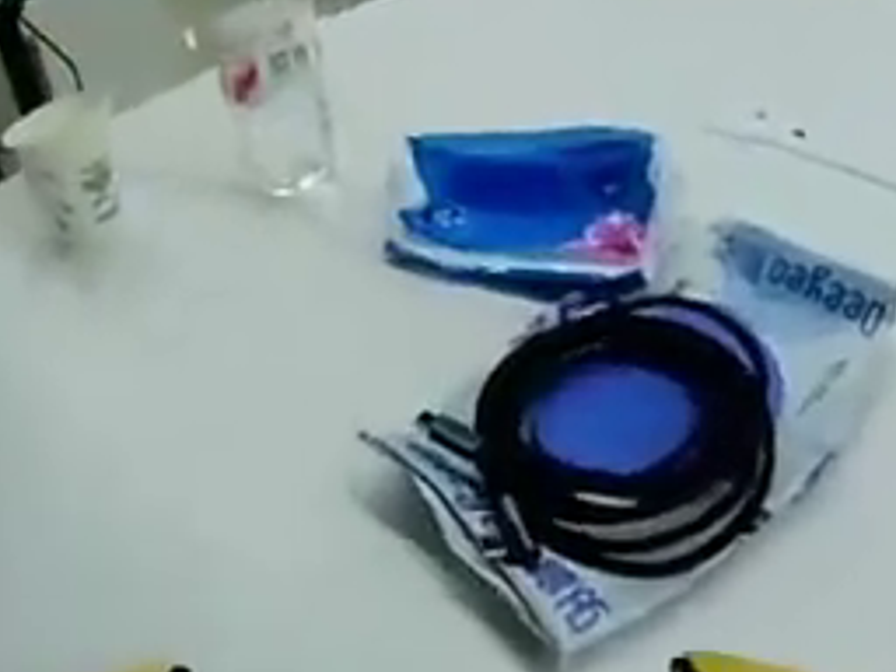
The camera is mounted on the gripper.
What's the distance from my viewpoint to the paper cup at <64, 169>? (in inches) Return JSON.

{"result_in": 14.9}

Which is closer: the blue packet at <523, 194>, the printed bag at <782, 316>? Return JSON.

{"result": "printed bag"}

